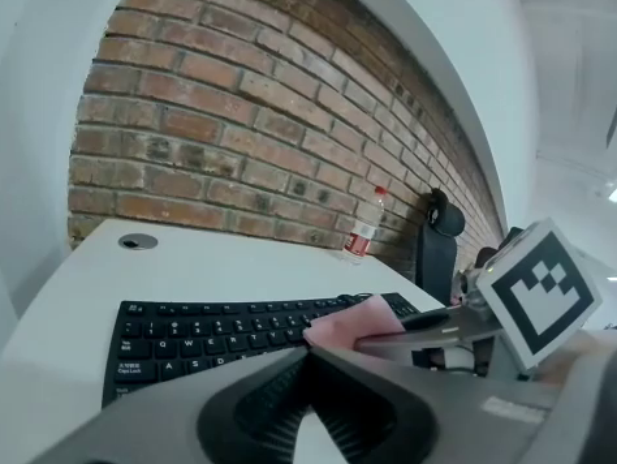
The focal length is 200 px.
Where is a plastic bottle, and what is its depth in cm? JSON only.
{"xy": [369, 211], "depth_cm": 49.5}
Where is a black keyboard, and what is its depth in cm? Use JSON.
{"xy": [160, 340], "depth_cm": 12.8}
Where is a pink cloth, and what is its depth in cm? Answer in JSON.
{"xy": [369, 318], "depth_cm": 17.9}
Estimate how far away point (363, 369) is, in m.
0.079
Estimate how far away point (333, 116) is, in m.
0.435
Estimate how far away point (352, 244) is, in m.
0.523
